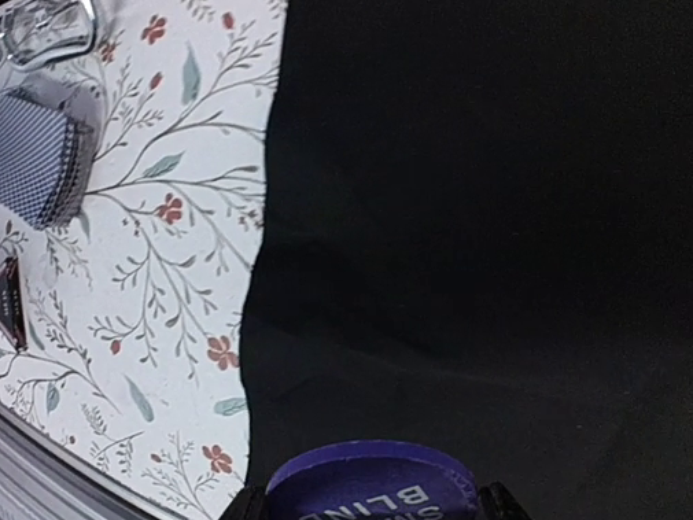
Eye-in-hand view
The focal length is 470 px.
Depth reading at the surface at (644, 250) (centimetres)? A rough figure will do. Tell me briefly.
About 15 centimetres.
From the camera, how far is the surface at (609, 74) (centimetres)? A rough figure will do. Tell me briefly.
14 centimetres from the camera.
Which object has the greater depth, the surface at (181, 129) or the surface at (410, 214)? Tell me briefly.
The surface at (181, 129) is the more distant one.
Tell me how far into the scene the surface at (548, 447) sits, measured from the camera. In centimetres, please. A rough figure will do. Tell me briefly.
Maybe 17 centimetres.
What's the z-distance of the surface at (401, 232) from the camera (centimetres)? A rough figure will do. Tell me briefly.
Its depth is about 18 centimetres.
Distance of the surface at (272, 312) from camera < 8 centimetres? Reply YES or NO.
NO
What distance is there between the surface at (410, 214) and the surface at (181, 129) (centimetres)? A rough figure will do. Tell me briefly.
About 12 centimetres.
